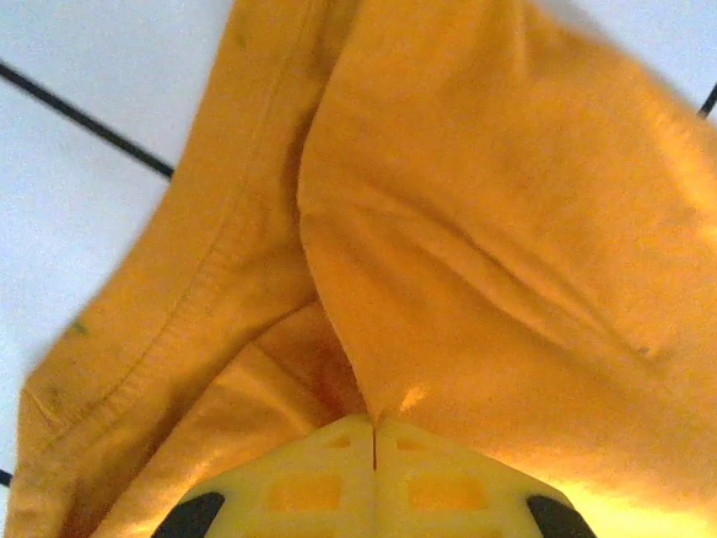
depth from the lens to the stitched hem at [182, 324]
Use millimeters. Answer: 138 millimetres from the camera.
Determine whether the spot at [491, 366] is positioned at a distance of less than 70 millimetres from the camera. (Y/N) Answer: N
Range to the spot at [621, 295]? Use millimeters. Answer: 154 millimetres, roughly.
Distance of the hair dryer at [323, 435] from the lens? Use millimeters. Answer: This photo doesn't show any hair dryer.
